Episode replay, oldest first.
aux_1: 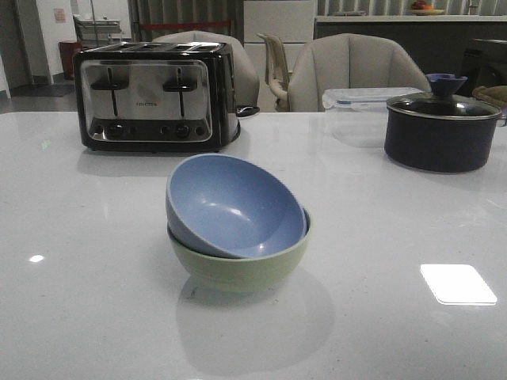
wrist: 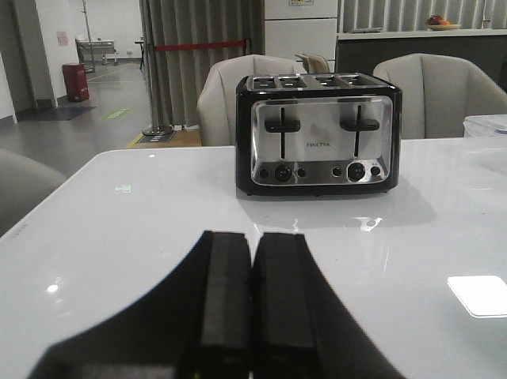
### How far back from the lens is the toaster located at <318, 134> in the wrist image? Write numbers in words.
sixty centimetres

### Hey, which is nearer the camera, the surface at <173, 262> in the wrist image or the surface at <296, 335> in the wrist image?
the surface at <296, 335> in the wrist image

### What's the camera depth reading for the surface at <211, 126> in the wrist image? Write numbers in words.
one hundred thirty-seven centimetres

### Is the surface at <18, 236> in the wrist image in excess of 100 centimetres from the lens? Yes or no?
no

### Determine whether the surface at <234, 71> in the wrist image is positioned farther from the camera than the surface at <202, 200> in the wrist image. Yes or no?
yes

